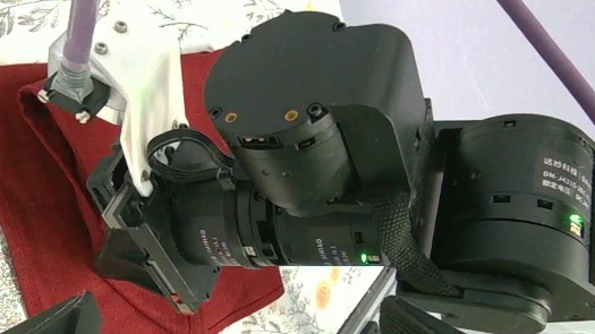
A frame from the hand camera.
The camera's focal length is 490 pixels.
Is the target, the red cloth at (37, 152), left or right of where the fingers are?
left
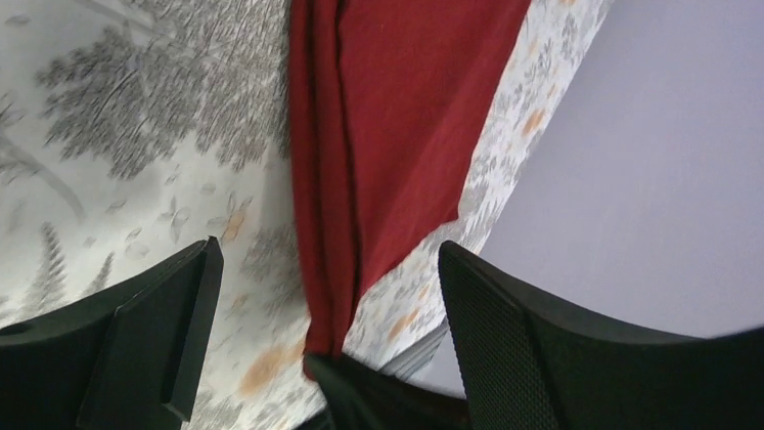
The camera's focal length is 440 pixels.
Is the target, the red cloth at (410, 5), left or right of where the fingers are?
right
